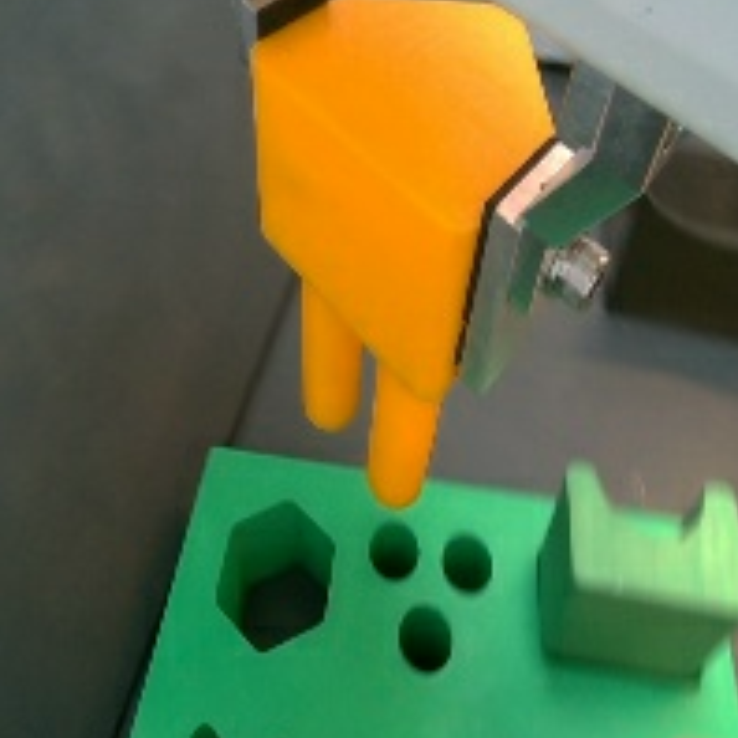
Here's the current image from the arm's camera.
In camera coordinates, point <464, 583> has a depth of 28.4cm.
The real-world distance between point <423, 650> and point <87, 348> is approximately 19.7cm.
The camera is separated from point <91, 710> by 25.9cm.
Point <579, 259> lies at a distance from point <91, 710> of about 26.0cm.
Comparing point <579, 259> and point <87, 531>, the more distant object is point <87, 531>.
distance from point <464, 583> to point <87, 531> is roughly 18.1cm
